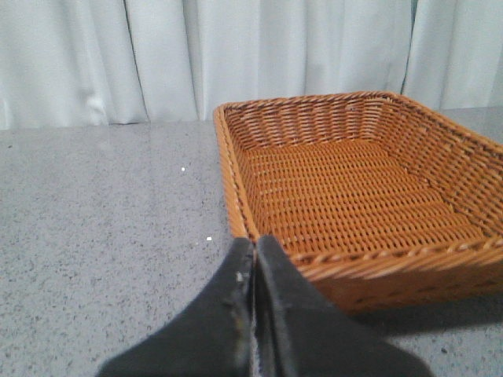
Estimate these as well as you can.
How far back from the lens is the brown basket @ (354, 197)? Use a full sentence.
From the viewpoint of this photo, the brown basket @ (354, 197) is 0.372 m away.
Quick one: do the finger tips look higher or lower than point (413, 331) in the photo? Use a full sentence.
In the photo, the finger tips appear higher than point (413, 331).
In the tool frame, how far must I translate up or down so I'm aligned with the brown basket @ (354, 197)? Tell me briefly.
Shift 0.081 m down.
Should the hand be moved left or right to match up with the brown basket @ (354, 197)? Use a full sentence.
With respect to the fingers, the brown basket @ (354, 197) is located on the right.
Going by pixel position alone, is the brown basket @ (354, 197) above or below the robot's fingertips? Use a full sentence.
In the picture, the brown basket @ (354, 197) is above the robot's fingertips.
